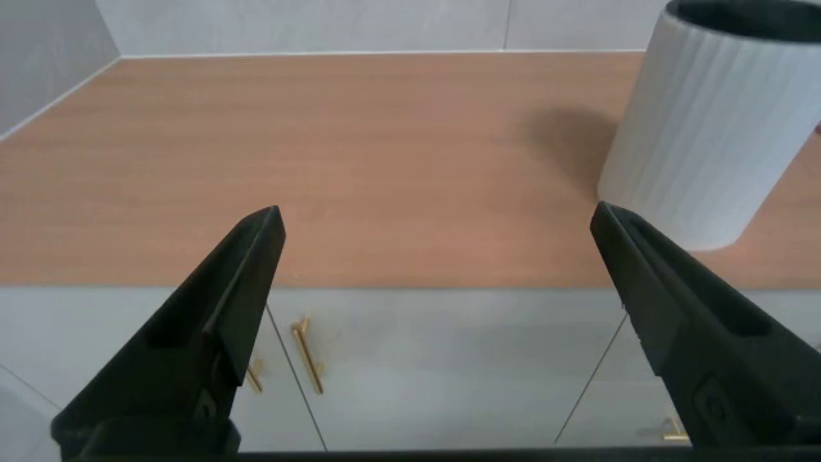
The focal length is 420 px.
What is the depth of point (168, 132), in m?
0.624
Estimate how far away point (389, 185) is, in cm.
51.3
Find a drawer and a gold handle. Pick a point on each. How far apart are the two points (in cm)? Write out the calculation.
Drawer: at (459, 366), depth ≈ 54.5 cm
Gold handle: at (314, 367), depth ≈ 53.8 cm
Gap in the image plane ≈ 18.7 cm
Depth gap = 54.5 - 53.8 = 0.7 cm
Distance = sqrt(gap in the image plane^2 + depth gap^2) = sqrt(18.7^2 + 0.7^2) = 18.7 cm
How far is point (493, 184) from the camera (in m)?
0.512
